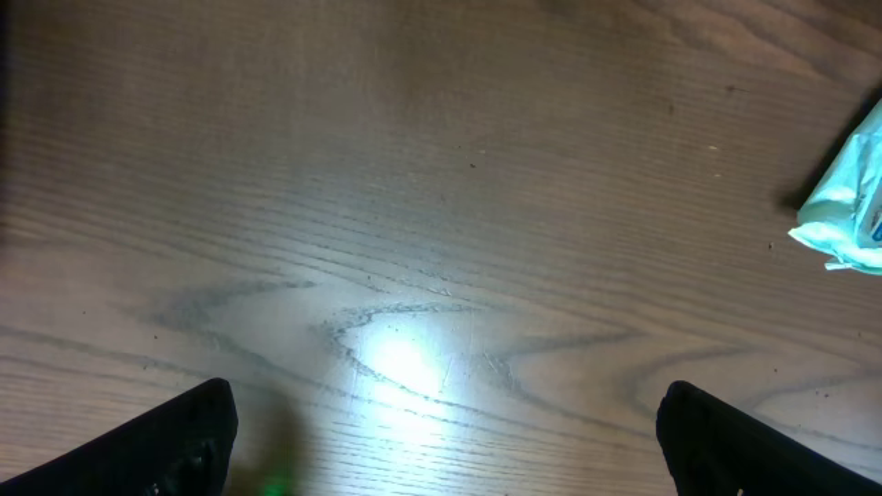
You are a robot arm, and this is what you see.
The gripper's remaining advance to be level with the small teal snack packet is 7 inches.
To line the gripper up with the small teal snack packet, it needs to move 9 inches to the right.
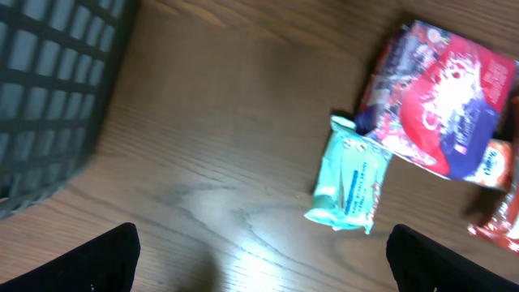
The gripper's remaining advance to be level with the green packet is 7 inches.
To line the gripper up with the green packet, it needs to move 4 inches to the right.
